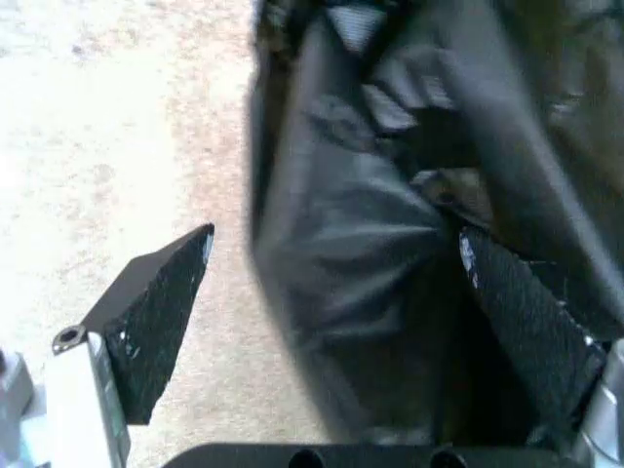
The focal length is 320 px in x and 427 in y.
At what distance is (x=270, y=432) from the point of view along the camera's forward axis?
0.360 m

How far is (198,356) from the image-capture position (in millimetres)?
373

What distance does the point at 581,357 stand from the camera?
73 mm

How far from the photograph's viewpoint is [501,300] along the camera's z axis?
10.1 centimetres

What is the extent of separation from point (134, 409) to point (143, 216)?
36.3cm

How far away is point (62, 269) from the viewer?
15.08 inches

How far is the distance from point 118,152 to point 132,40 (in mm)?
124

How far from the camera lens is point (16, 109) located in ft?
1.348

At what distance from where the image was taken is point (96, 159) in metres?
0.406

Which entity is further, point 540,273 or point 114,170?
point 114,170

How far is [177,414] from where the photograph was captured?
1.184ft

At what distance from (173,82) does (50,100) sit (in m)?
0.162

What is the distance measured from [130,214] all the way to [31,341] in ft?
0.499

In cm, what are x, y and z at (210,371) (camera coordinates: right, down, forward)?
(-11.8, 11.9, 37.0)

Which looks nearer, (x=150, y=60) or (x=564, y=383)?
(x=564, y=383)

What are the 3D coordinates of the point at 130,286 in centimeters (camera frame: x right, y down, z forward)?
(-5.0, 1.0, 8.7)

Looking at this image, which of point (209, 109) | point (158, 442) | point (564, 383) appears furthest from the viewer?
point (209, 109)
